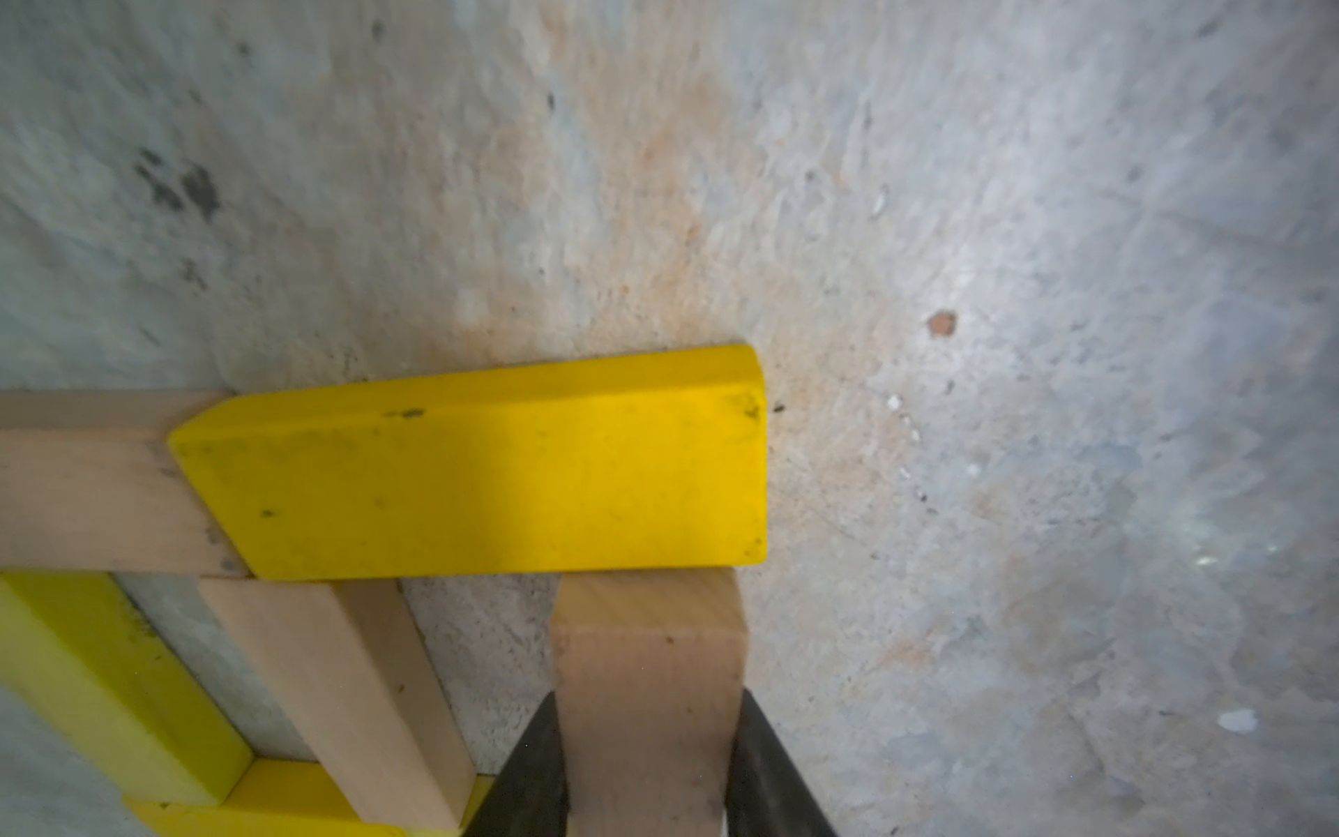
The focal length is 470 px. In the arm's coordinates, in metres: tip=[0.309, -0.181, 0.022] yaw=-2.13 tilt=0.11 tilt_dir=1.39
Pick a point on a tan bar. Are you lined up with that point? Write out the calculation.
Tan bar: at (650, 674)
Spot straight below the gripper: (651, 702)
Offset right in the image ≈ 0.001 m
Offset up in the image ≈ 0.024 m
Image right, in the arm's axes = (cos(yaw), sin(yaw)) = (cos(-2.13), sin(-2.13)) = (-0.531, -0.848)
Image up, in the arm's axes = (-sin(yaw), cos(yaw)) = (0.848, -0.531)
Move = offset right · image right + offset up · image up = 0.001 · (-0.531, -0.848) + 0.024 · (0.848, -0.531) = (0.020, -0.014) m
Target = tip + move = (0.309, -0.181) + (0.020, -0.014) = (0.329, -0.195) m
Distance to move = √(0.020² + (-0.014)²) = 0.024 m
Lined up (within 0.02 m)? 0.024 ≥ 0.02, so no
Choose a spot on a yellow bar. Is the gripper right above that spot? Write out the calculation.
Yellow bar: at (472, 465)
Spot straight below the gripper: (651, 702)
Offset right in the image ≈ -0.025 m
Offset up in the image ≈ 0.055 m
Image right, in the arm's axes = (cos(yaw), sin(yaw)) = (cos(-2.13), sin(-2.13)) = (-0.531, -0.848)
Image up, in the arm's axes = (-sin(yaw), cos(yaw)) = (0.848, -0.531)
Move = offset right · image right + offset up · image up = -0.025 · (-0.531, -0.848) + 0.055 · (0.848, -0.531) = (0.060, -0.008) m
Target = tip + move = (0.309, -0.181) + (0.060, -0.008) = (0.369, -0.189) m
Distance to move = √(0.060² + (-0.008)²) = 0.061 m
Lined up (within 0.02 m)? 0.061 ≥ 0.02, so no
